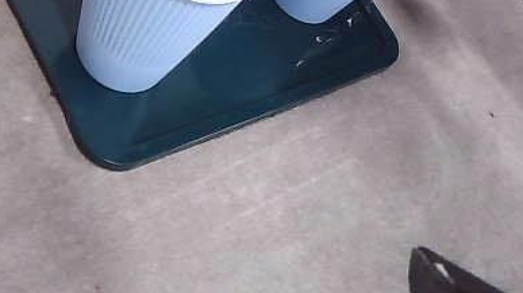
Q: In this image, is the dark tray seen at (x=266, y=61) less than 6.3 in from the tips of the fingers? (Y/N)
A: N
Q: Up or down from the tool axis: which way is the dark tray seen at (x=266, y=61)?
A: down
